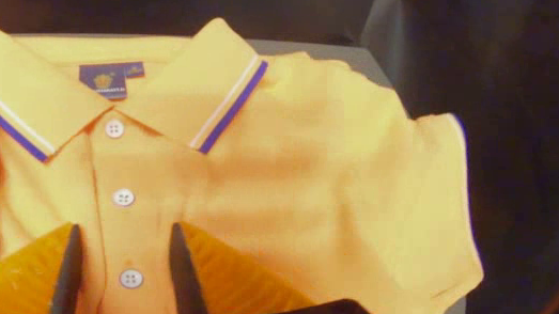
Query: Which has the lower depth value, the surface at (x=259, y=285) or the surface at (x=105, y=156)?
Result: the surface at (x=259, y=285)
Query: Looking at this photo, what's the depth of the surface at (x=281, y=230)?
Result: approx. 147 mm
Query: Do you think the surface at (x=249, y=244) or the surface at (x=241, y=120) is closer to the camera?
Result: the surface at (x=249, y=244)
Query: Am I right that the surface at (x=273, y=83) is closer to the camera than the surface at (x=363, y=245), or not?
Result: no
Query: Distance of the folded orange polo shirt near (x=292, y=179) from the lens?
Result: approx. 160 mm
